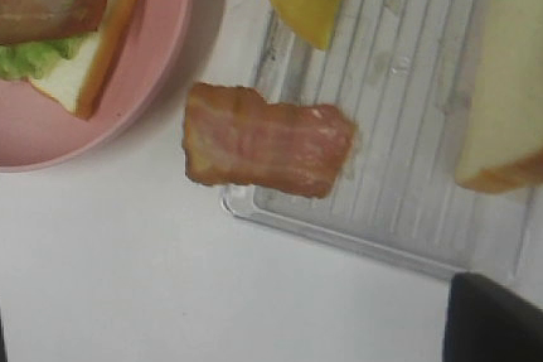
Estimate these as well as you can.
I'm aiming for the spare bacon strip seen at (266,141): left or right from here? right
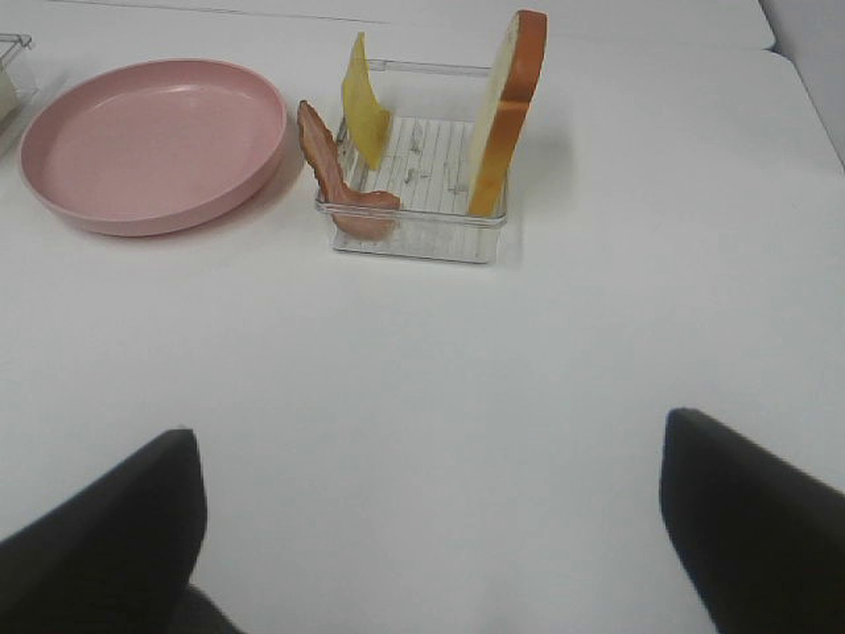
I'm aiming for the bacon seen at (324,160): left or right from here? left
